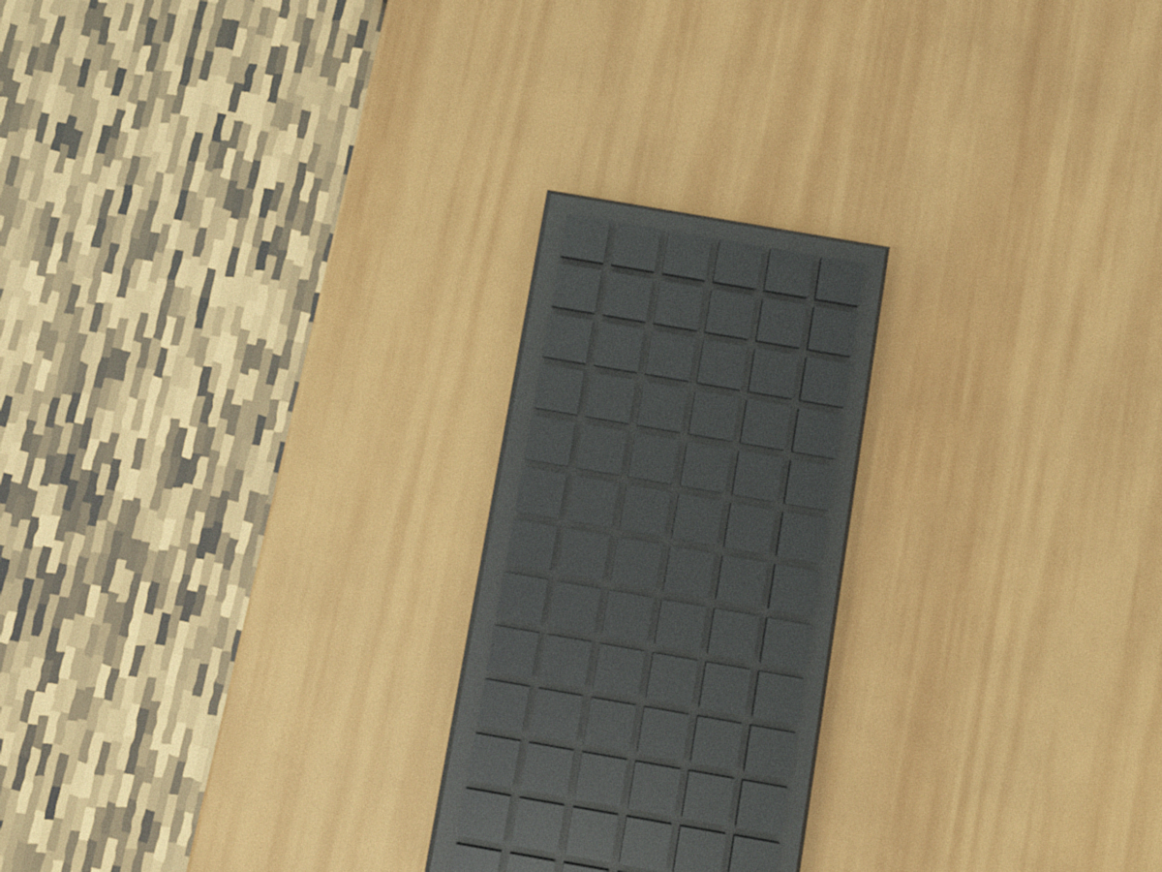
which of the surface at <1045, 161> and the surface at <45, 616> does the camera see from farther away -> The surface at <45, 616>
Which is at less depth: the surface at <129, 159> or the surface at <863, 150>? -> The surface at <863, 150>
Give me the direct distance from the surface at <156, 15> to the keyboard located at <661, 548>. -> Approx. 131.5 centimetres
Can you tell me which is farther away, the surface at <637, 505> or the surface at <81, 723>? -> The surface at <81, 723>
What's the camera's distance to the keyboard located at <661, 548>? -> Approx. 35.6 centimetres
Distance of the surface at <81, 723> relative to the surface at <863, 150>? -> Approx. 123.9 centimetres
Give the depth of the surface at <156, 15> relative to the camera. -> Approx. 134.7 centimetres
